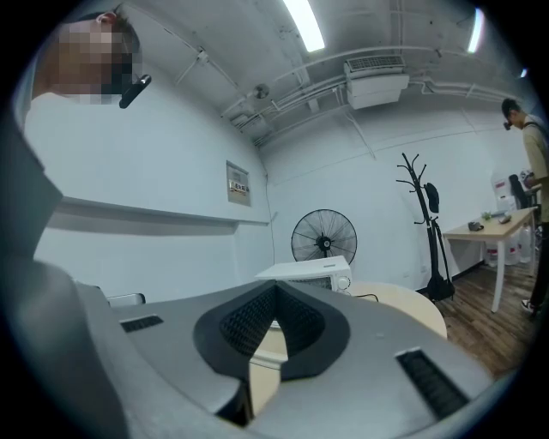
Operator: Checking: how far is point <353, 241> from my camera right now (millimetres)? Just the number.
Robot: 1268
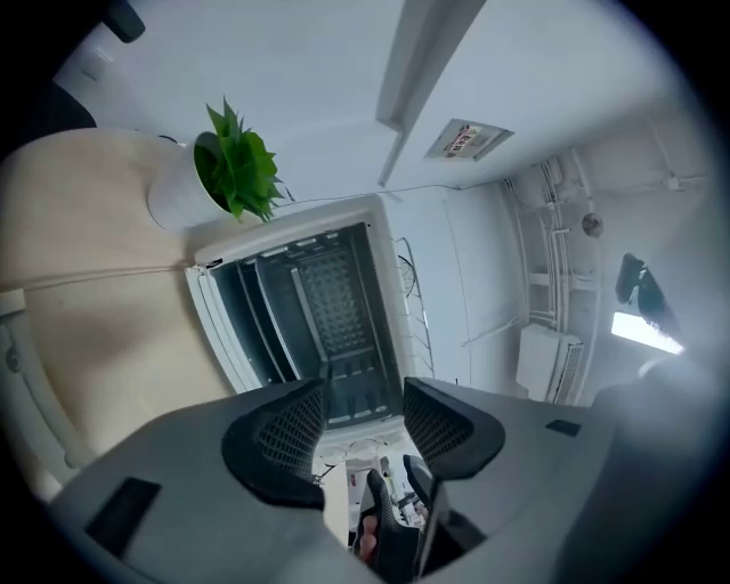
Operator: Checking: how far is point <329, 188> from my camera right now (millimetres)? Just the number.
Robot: 1353
